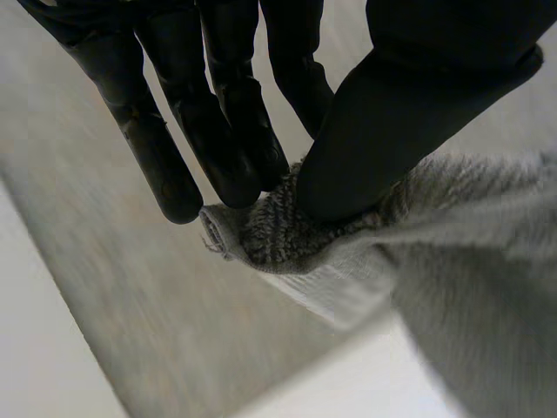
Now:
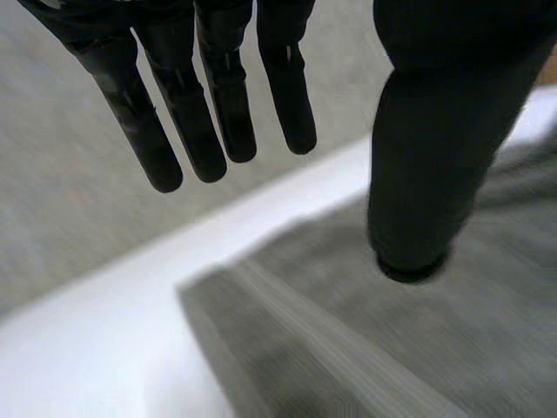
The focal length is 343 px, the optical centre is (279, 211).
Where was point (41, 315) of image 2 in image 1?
out of view
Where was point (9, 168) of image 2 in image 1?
[188, 294]
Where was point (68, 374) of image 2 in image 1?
out of view
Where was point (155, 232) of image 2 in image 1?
[322, 350]
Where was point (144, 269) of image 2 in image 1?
[320, 404]
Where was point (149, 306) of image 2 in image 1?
out of view
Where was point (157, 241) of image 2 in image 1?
[325, 361]
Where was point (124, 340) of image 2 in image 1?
out of view
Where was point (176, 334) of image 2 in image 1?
out of view
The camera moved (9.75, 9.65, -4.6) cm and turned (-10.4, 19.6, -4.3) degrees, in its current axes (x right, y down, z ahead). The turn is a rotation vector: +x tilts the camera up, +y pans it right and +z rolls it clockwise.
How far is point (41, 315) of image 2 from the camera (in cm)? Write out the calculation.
Same point in image 1: out of view, so can't triangulate
Depth by eye ≈ 57.8 cm
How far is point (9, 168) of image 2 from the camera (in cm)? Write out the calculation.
Same point in image 1: (188, 294)
Lens distortion: small
Without the rotation = (188, 294) rotated by (10.4, -19.6, 4.3) degrees = (44, 225)
Parallax in y = 225 - 168 = 57 px
Pixels from centre = 225 - 211 = 14 px
Depth = (focal length · move down - pixels from centre · move ahead) / parallax = (343 · 9.65 - 14 · (-4.6)) / 57 = (3309.95 - (-64.4)) / 57 = 3374.35 / 57 = 59.2 cm
